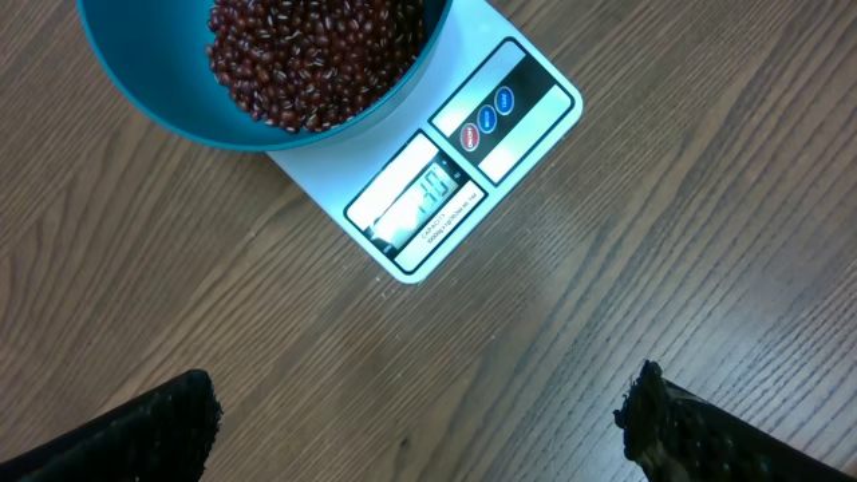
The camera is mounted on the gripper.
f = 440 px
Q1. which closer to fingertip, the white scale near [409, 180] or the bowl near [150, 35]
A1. white scale

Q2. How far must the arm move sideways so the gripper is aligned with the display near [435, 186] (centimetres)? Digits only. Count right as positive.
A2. +0.4

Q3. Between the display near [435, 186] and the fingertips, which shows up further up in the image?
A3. the display near [435, 186]

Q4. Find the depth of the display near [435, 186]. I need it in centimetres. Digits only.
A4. 25.4

